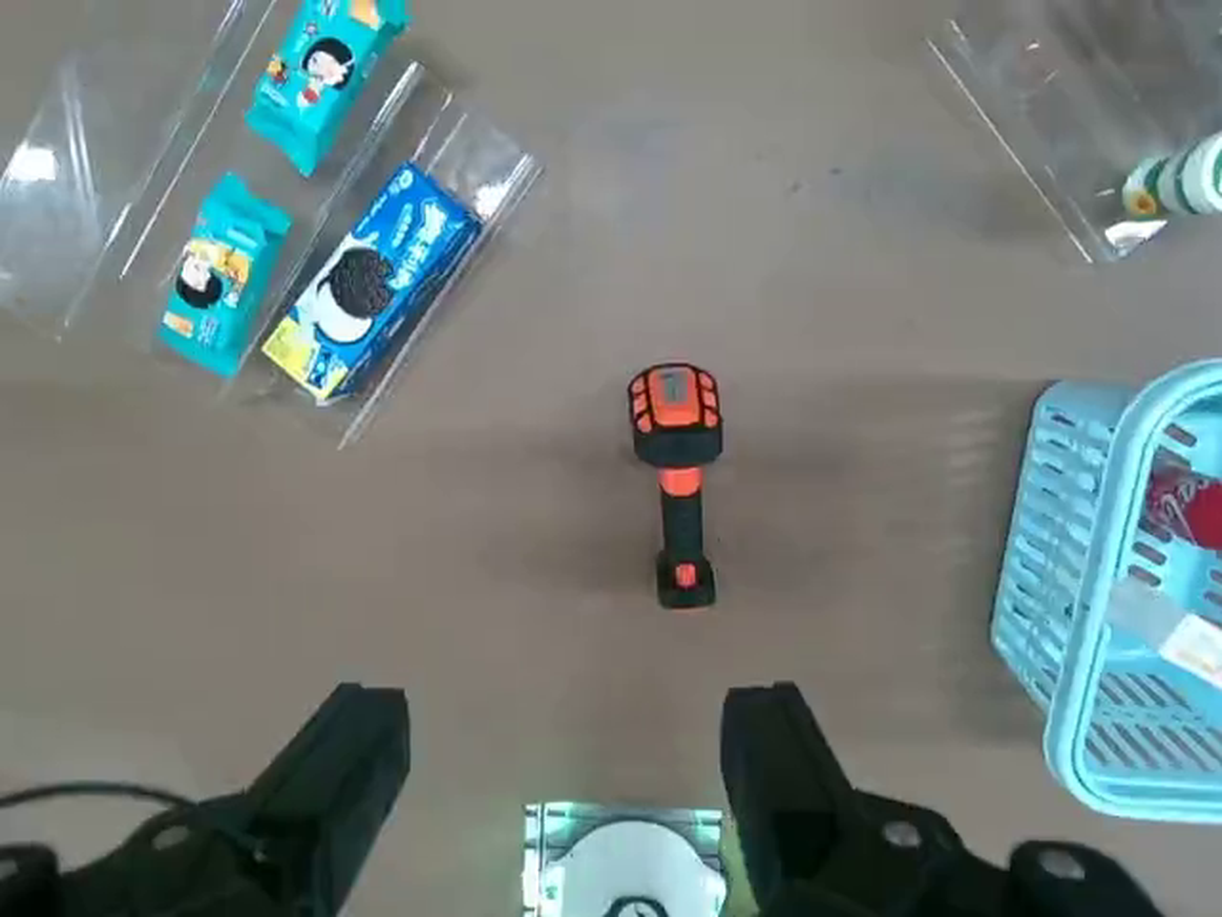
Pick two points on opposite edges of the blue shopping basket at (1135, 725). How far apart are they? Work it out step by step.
True span: about 30.6 cm
Edge pixels: (1107, 386), (1107, 812)
Apparent span = 812 - 386 = 426 px
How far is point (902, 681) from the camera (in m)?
0.70
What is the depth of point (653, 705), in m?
0.71
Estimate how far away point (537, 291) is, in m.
0.61
